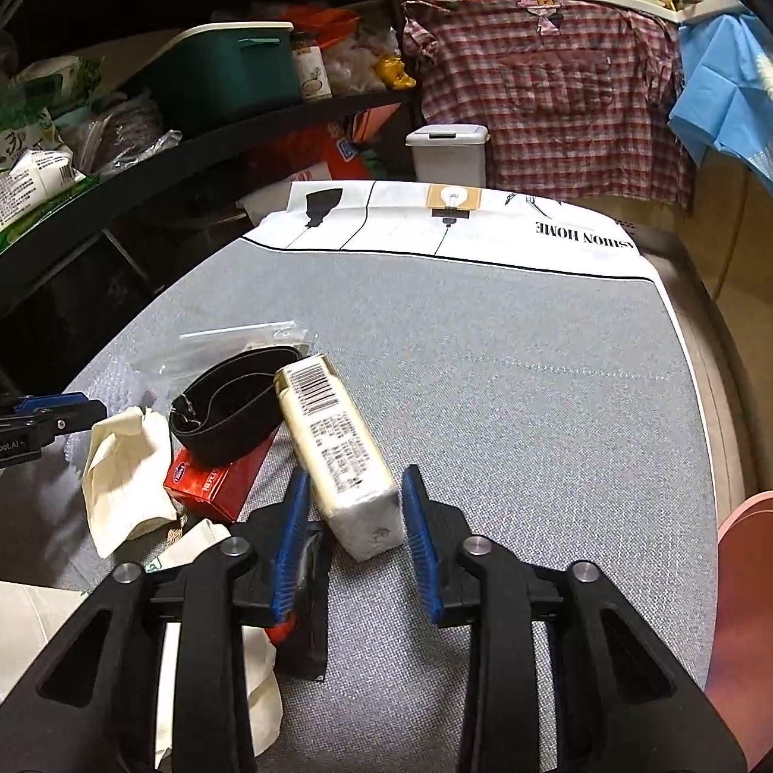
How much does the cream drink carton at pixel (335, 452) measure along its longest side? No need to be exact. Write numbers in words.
nine centimetres
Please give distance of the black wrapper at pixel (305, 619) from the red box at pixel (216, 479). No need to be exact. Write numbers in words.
seven centimetres
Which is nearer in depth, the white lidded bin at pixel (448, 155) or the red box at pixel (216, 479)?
the red box
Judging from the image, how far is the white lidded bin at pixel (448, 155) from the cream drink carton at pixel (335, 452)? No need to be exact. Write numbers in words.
eighty-seven centimetres
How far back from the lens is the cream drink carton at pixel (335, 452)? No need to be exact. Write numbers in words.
twelve centimetres
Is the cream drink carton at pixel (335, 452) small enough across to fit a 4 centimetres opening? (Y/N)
Y
